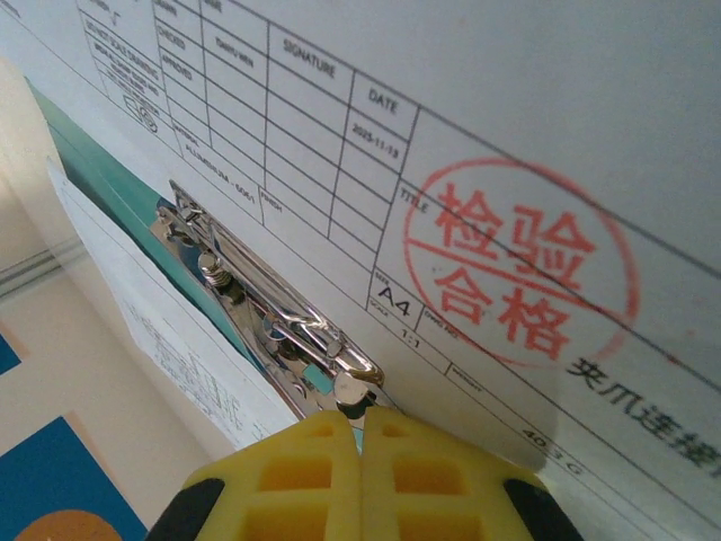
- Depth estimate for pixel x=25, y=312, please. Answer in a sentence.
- It's 0.727m away.
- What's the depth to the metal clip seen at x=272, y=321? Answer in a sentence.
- I'd say 0.101m.
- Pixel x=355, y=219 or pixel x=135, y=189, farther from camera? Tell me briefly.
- Pixel x=135, y=189.
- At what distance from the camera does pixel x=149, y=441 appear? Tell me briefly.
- About 0.710m.
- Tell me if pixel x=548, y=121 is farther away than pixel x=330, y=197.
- No.
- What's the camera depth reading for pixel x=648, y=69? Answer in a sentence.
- I'd estimate 0.029m.
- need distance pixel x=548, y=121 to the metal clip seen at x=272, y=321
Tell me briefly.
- Straight line: 0.078m.
